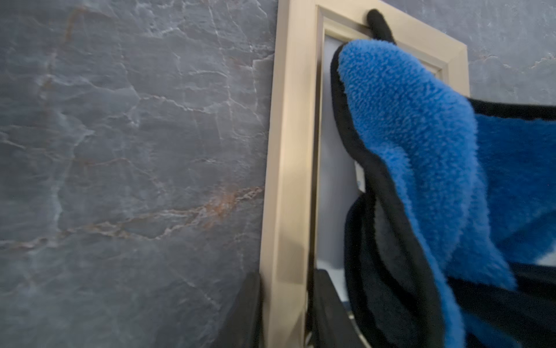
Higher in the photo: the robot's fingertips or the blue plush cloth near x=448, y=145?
The blue plush cloth near x=448, y=145 is higher in the photo.

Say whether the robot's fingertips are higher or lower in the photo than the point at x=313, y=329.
In the photo, the robot's fingertips appear higher than the point at x=313, y=329.

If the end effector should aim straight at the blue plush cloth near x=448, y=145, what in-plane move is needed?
Roughly 6.1 cm right and 6.4 cm up.

